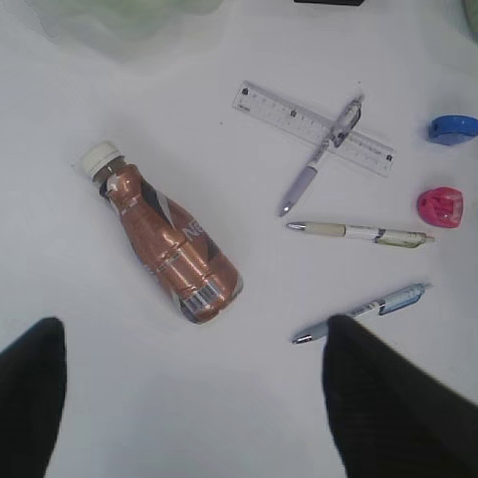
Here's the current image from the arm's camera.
**Which way is the grey pen at [349, 119], left or right of the gripper jaws?**
right

**what is distance of the grey pen at [349, 119] to the camera
(Unit: centimeters)**
about 47.2cm

